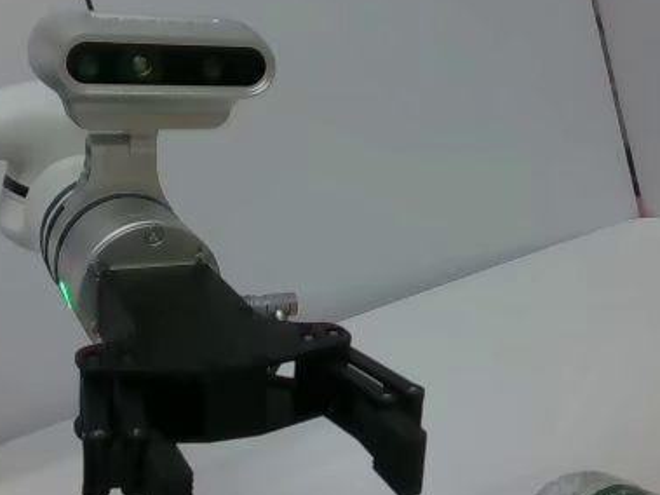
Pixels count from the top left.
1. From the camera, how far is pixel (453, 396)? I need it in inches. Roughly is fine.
27 inches.
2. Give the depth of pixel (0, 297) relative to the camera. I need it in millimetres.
845 millimetres.
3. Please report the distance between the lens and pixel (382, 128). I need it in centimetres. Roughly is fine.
88 centimetres.
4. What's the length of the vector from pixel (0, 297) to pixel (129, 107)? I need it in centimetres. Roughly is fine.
48 centimetres.
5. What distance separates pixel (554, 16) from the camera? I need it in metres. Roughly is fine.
0.88 metres.
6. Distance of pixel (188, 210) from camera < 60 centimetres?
No.
